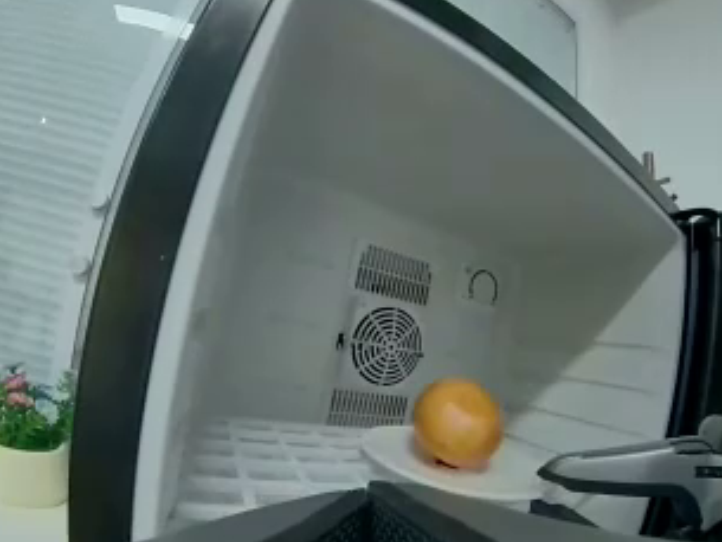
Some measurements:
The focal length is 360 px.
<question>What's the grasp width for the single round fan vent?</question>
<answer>approx. 8.0 cm</answer>
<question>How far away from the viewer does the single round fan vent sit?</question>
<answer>approx. 36.3 cm</answer>
